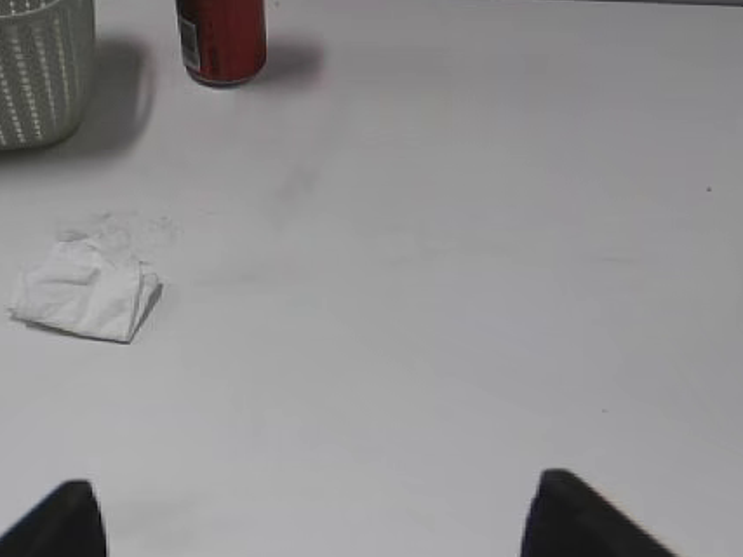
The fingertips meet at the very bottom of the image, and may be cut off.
**from the fingertips, is the white tissue wad seen at (93, 288) under 0.17 m away
(yes/no)**
no

